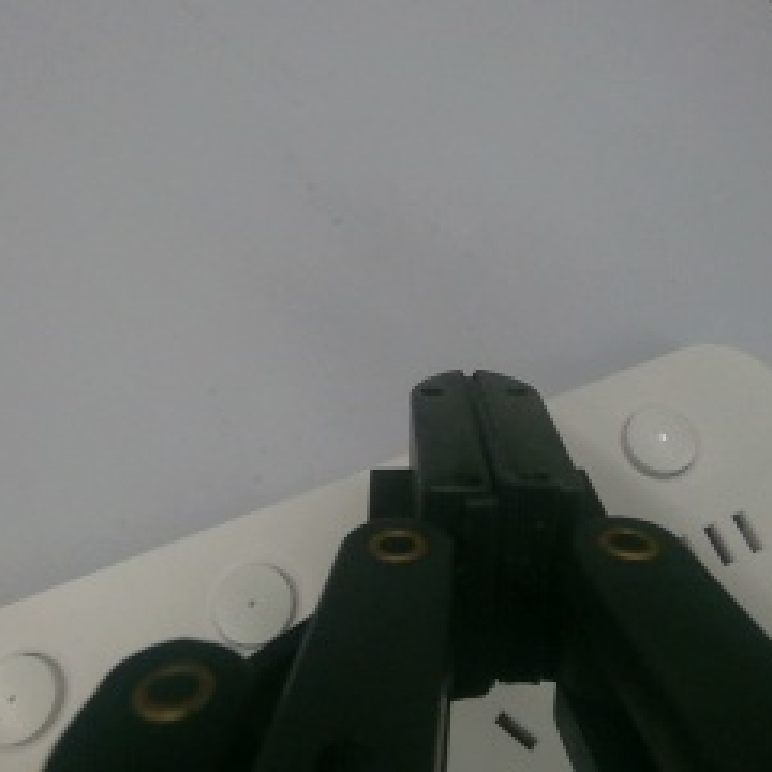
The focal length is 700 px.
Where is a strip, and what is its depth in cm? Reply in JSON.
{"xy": [754, 484], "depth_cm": 13.5}
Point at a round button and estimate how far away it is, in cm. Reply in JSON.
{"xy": [657, 439], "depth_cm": 13.7}
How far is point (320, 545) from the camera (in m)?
0.130
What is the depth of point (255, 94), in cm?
21.6
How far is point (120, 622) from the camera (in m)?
0.124
